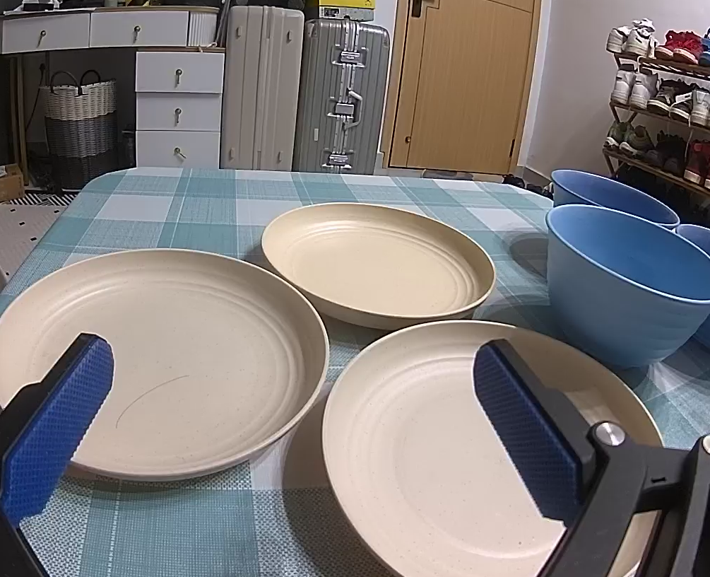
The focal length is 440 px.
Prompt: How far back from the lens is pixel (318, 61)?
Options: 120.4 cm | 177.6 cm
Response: 177.6 cm

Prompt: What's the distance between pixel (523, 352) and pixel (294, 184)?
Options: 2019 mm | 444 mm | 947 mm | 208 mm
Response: 444 mm

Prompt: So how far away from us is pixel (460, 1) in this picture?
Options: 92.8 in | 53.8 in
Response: 92.8 in

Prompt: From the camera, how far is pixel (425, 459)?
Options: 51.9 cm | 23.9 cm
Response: 23.9 cm

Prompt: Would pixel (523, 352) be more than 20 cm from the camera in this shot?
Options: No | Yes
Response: Yes

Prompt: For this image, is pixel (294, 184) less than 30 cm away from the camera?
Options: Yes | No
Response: No

